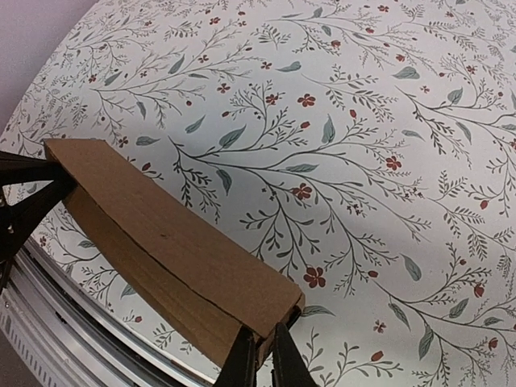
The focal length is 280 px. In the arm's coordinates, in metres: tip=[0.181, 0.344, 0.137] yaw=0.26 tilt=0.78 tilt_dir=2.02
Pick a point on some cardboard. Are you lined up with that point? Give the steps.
Cardboard: pixel (197, 278)
Going straight down, the gripper lands at: (262, 333)
Offset right in the image ≈ -0.024 m
Offset up in the image ≈ 0.021 m
Image right, in the arm's axes = (cos(yaw), sin(yaw)) = (cos(0.26), sin(0.26)) = (0.966, 0.257)
Image up, in the arm's axes = (-sin(yaw), cos(yaw)) = (-0.257, 0.966)
Move = offset right · image right + offset up · image up = -0.024 · (0.966, 0.257) + 0.021 · (-0.257, 0.966) = (-0.029, 0.014) m
Goal = tip + move = (0.181, 0.344) + (-0.029, 0.014) = (0.152, 0.358) m
Distance to move = √((-0.029)² + 0.014²) = 0.032 m
Lined up (within 0.02 m)? 0.032 ≥ 0.02, so no
